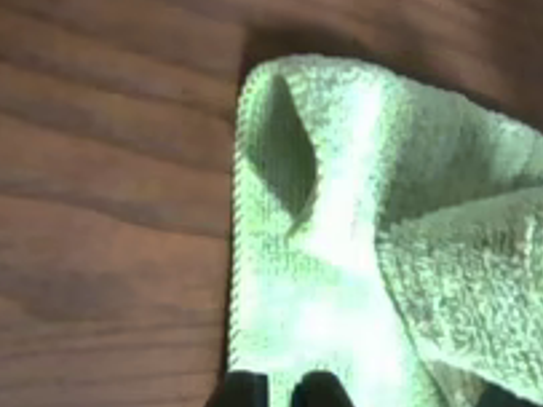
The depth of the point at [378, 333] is 22.2 cm.
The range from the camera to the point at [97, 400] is 18.5 cm.
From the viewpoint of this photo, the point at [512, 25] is 25.8 cm away.
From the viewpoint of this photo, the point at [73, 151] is 17.5 cm away.
